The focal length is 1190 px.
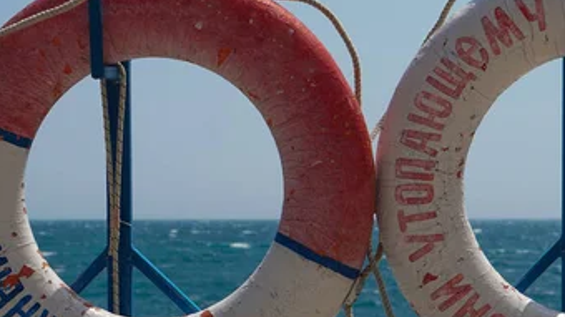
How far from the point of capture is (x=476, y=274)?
118 inches

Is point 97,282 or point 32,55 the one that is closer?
point 32,55

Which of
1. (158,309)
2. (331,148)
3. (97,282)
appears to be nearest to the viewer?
(331,148)

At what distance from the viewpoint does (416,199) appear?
2974 mm

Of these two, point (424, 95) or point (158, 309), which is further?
point (158, 309)

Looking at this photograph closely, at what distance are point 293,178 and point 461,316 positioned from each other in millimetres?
554

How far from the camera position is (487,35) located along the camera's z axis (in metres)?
3.00

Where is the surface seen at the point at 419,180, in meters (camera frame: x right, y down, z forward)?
(0.35, 0.05, 2.98)

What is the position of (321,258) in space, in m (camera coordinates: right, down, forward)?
(0.10, 0.25, 2.95)

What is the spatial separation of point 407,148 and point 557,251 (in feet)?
1.77

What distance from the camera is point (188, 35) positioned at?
3044 millimetres

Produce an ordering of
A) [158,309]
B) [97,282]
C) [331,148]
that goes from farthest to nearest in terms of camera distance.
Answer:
[97,282]
[158,309]
[331,148]

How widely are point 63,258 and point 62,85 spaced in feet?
118

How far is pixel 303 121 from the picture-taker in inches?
117

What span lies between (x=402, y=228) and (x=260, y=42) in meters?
0.59

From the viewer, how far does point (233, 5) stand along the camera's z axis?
3030 millimetres

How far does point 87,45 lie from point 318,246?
792mm

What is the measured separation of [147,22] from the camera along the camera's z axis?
3054 mm

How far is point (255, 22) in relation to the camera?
3020 millimetres

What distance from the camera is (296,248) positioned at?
2979 mm

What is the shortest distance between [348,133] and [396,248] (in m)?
0.32

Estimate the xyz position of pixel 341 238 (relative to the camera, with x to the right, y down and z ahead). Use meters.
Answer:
(0.15, 0.20, 2.94)

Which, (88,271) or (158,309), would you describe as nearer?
(88,271)
